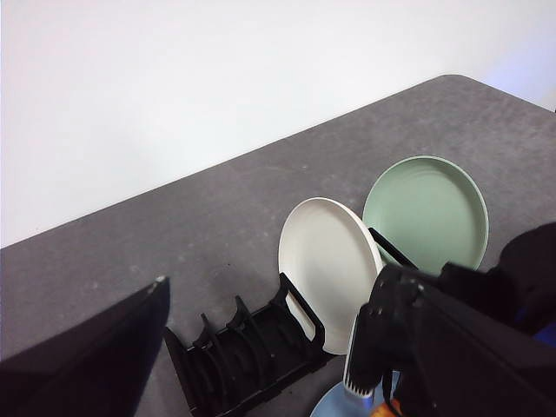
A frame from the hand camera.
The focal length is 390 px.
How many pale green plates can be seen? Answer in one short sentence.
There is one pale green plate.
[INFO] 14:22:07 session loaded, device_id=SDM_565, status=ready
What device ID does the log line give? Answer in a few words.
SDM_565
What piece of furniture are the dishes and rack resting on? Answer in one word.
Table
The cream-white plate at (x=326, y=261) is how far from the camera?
538 millimeters
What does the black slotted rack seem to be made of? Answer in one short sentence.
It seems to be made of plastic or coated metal.
